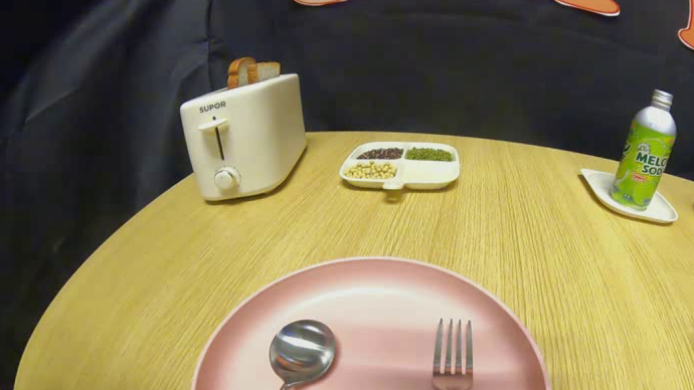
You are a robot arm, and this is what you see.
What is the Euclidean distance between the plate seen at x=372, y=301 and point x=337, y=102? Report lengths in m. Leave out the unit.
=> 0.668
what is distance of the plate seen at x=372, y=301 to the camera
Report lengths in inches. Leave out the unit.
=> 9.1
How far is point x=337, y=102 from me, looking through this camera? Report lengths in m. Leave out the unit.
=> 0.795
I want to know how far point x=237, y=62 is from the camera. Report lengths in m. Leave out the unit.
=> 0.438
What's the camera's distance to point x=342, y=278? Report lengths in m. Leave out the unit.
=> 0.244
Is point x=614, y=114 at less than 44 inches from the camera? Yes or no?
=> Yes
